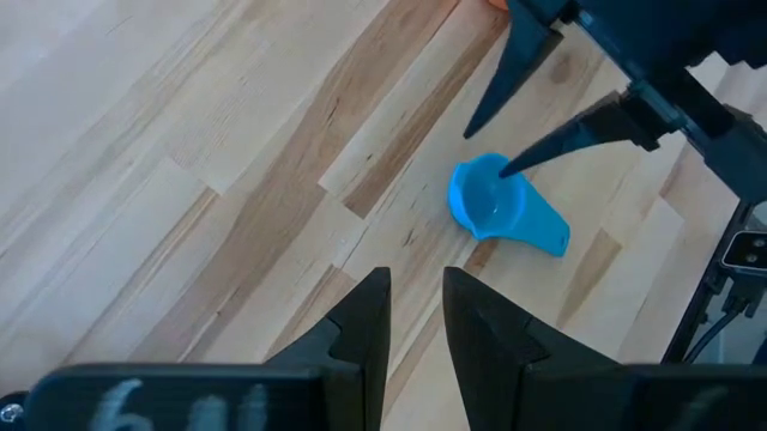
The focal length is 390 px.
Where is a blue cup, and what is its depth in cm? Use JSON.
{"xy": [499, 207], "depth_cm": 30.9}
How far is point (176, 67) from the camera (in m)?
0.260
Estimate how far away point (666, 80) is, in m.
0.165
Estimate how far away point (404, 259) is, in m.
0.302
